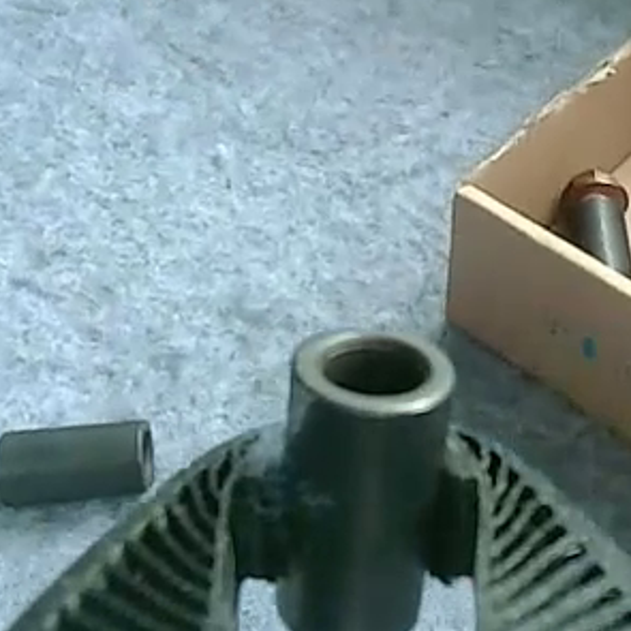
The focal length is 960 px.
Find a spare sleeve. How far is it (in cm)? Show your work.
Pixel: (69, 460)
Edge pixels: (70, 427), (77, 502)
Size in pixels = sqrt((77 - 70)**2 + (502 - 427)**2) = 75 px
True size ~ 1.8 cm
Depth = focal length * true size / size in pixels = 960 * 1.8 / 75 = 23.0 cm
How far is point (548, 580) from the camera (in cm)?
9.5
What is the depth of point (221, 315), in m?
0.278
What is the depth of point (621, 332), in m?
0.230
